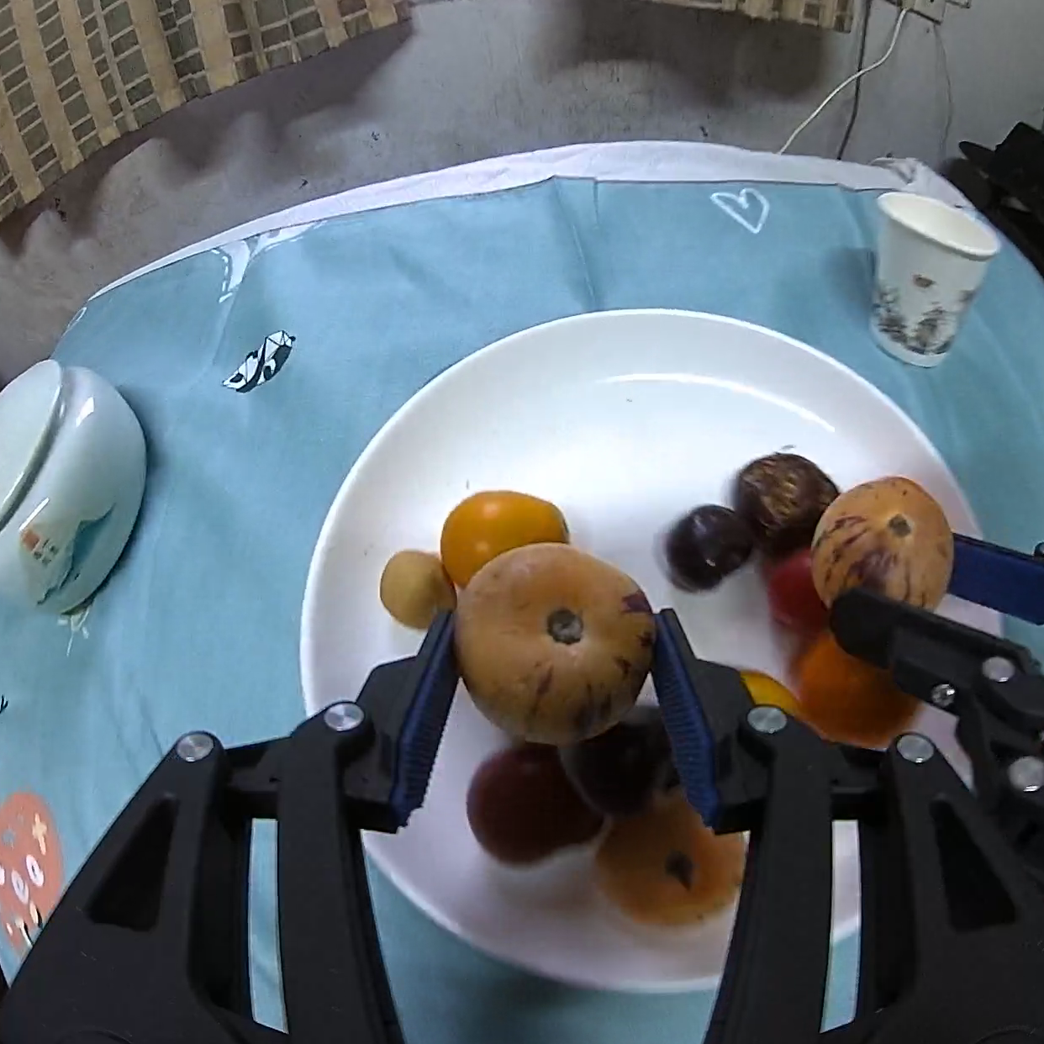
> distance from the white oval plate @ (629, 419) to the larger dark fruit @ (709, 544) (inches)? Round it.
3 in
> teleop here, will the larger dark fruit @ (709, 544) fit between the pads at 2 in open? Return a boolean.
True
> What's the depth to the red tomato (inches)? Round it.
6 in
